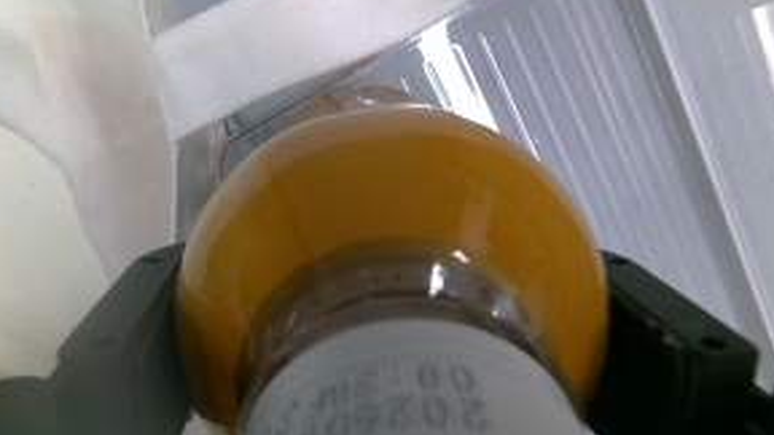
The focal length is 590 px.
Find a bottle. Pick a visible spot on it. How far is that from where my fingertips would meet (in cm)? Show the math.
Where the fingertips would meet: pixel (370, 280), depth ~ 11.2 cm
Bottle: pixel (391, 296), depth ~ 7.0 cm
Forward = object depth - fingertip depth = 7.0 - 11.2 = -4.2 cm
Right of the fingertips ~ -0.1 cm
Down from the fingertips ~ -0.1 cm
Total distance = sqrt(forward**2 + right**2 + down**2) = sqrt((-4.2)**2 + (-0.1)**2 + (-0.1)**2) = 4.2 cm
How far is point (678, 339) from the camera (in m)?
0.075
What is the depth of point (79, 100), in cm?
15.8
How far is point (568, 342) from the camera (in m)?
0.081
